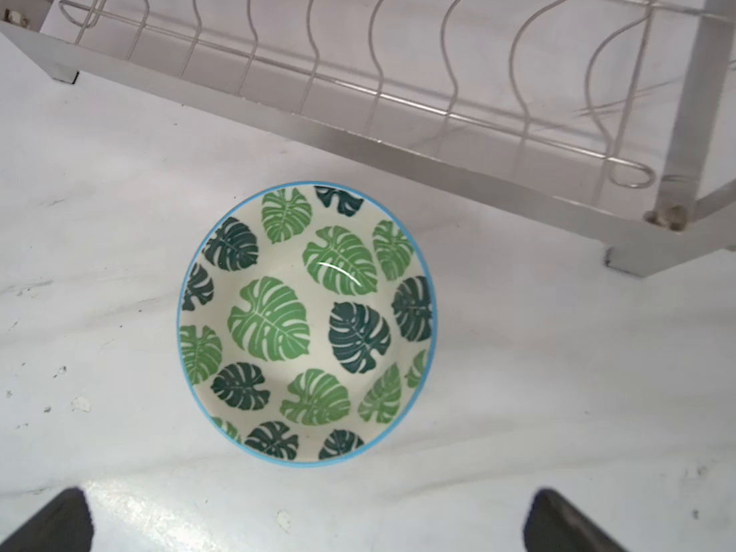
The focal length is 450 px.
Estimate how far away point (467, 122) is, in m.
0.271
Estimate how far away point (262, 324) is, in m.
0.251
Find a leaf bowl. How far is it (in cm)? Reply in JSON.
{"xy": [304, 301], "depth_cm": 25.4}
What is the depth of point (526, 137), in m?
0.263
